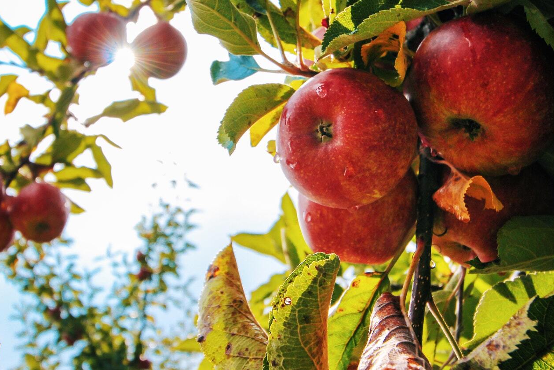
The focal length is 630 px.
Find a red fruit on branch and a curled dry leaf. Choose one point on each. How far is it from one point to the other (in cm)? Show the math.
Red fruit on branch: pixel (486, 93), depth ≈ 29.2 cm
Curled dry leaf: pixel (228, 318), depth ≈ 29.9 cm
Difference in the image plane ≈ 16.0 cm
Depth difference = 29.9 - 29.2 = 0.7 cm
Total distance = √(difference in the image plane² + depth difference²) = √(16.0² + 0.7²) = 16.0 cm
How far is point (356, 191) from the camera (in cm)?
30.6
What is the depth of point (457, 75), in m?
0.29
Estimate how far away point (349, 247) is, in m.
0.36
